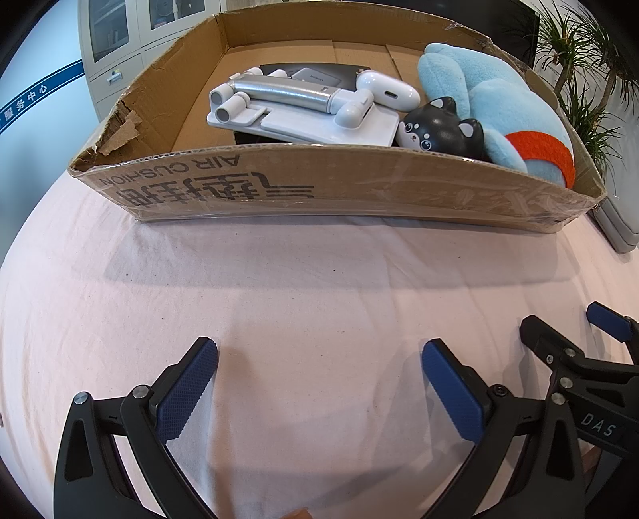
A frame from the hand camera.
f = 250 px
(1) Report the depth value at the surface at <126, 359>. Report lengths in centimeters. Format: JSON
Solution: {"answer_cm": 11.1}
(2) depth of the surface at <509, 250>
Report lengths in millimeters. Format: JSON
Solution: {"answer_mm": 159}
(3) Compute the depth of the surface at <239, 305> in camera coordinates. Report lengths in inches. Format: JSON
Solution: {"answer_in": 5.3}
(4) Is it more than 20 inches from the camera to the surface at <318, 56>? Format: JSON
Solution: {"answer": false}
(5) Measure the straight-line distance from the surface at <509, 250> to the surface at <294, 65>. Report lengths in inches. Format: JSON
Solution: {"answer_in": 9.6}
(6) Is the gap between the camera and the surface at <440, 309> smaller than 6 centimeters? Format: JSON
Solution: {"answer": false}
